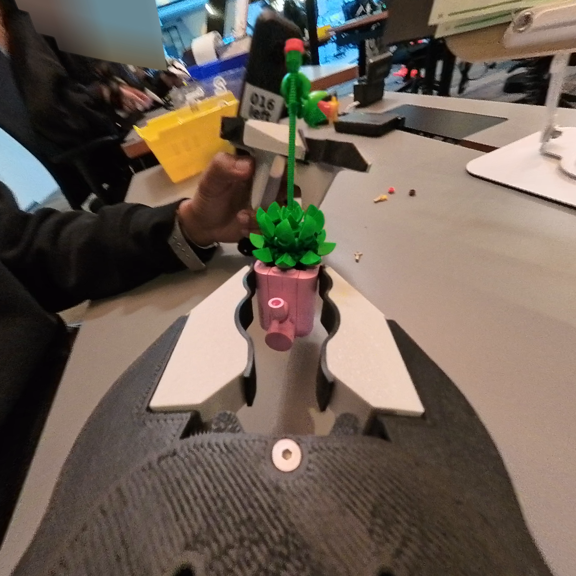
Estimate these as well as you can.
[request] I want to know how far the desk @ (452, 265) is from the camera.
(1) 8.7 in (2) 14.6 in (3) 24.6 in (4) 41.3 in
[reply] (1) 8.7 in
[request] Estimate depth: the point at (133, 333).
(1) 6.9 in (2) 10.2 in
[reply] (2) 10.2 in
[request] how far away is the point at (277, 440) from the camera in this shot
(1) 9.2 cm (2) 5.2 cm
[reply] (2) 5.2 cm
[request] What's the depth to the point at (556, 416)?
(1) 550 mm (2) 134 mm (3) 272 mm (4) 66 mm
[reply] (2) 134 mm
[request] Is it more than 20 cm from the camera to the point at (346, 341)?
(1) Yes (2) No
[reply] (2) No
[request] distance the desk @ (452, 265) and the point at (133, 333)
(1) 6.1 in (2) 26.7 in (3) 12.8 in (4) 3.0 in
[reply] (3) 12.8 in
